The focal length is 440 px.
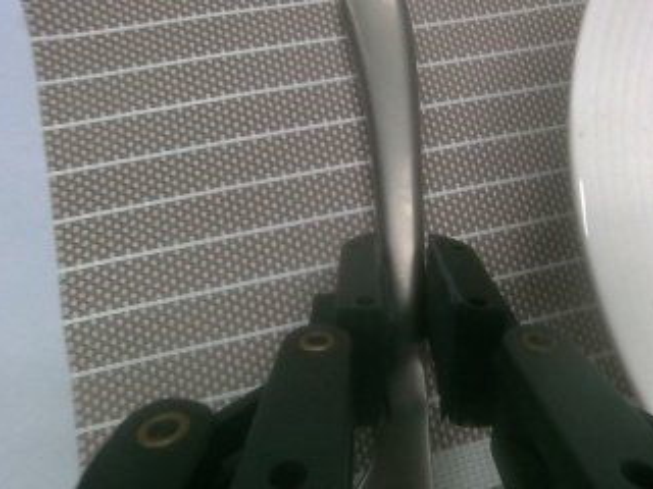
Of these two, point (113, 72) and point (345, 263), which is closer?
point (345, 263)

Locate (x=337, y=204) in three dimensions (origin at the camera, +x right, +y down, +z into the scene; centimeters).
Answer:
(0.3, -1.0, 11.6)

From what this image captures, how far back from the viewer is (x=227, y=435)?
0.063m

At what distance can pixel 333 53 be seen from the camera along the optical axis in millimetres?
122

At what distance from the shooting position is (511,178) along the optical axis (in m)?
0.117

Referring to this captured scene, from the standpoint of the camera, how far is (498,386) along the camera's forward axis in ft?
0.234

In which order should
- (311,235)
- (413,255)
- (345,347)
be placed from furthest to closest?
1. (311,235)
2. (413,255)
3. (345,347)

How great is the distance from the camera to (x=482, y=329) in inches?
2.85

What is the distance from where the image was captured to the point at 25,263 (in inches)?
4.48

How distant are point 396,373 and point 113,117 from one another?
9.7 cm

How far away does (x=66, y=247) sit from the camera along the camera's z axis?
0.114m

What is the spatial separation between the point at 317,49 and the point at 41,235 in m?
0.086

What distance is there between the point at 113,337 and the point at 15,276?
0.028m

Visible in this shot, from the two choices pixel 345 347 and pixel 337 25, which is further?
pixel 337 25

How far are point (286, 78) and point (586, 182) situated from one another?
0.080 m

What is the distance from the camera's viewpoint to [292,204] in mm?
116

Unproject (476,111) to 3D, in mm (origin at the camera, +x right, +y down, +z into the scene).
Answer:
(42, -37, 121)

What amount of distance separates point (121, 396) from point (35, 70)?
0.087 m

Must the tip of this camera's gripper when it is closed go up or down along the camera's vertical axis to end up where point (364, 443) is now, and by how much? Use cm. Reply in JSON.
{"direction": "down", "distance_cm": 3.4}

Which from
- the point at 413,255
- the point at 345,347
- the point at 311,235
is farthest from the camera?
the point at 311,235

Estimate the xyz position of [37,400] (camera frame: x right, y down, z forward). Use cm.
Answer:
(-6.7, 3.7, 10.9)

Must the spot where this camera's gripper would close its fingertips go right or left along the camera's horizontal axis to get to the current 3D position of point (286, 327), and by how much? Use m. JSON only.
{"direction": "left", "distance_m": 0.028}

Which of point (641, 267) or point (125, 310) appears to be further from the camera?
point (125, 310)

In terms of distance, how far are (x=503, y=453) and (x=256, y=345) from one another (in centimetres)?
6.1

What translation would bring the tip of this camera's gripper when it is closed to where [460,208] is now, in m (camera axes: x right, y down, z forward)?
(0.017, -0.017, 0.003)

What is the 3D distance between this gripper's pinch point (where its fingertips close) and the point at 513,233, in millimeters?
33

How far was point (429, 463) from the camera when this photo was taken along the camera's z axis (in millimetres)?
87
